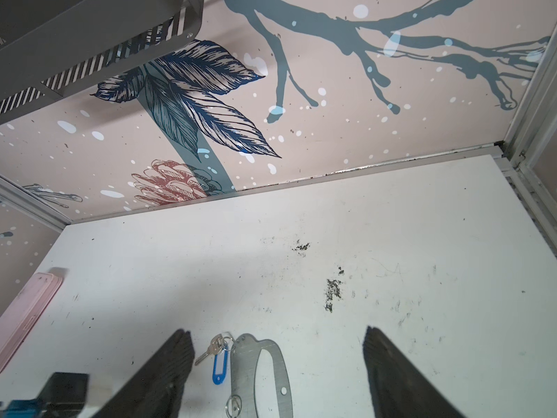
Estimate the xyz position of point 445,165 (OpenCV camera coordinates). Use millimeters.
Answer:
(301, -73, 425)

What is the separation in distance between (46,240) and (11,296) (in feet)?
0.530

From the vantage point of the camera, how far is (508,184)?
37.2 cm

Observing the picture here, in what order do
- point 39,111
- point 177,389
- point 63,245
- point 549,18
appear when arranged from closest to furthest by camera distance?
point 177,389, point 549,18, point 39,111, point 63,245

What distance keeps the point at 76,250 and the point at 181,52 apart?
1.958ft

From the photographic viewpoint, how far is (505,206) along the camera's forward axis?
0.355 metres

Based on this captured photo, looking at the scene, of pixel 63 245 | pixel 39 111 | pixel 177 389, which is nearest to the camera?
pixel 177 389

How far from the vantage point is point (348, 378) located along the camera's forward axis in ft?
0.992

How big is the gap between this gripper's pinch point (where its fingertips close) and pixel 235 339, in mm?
322

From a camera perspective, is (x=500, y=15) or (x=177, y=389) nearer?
(x=177, y=389)

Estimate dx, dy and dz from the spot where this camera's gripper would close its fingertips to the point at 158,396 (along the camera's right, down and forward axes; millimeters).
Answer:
(-37, 4, -23)

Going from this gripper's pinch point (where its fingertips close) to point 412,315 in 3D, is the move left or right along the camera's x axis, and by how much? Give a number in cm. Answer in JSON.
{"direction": "right", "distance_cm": 18.0}

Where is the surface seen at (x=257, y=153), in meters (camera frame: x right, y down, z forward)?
(-0.047, -0.115, 0.516)

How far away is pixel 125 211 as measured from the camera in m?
0.718

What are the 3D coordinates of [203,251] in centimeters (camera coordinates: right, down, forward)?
(-16.1, 8.4, 50.0)

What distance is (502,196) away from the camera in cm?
36.4

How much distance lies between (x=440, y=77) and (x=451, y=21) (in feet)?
0.236

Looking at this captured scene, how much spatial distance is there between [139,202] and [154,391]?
722 mm

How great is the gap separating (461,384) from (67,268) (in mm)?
837

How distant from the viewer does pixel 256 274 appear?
1.403 ft

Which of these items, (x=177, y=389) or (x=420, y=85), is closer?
(x=177, y=389)

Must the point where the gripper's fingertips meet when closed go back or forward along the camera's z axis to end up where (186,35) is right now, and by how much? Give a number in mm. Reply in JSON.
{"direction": "forward", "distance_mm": 127}

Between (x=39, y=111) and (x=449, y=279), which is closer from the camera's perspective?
(x=449, y=279)

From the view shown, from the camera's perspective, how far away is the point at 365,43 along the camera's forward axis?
344 mm

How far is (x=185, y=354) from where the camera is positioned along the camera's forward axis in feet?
0.298

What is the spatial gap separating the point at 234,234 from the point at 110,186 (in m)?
0.410

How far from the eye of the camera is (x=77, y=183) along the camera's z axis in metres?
0.643
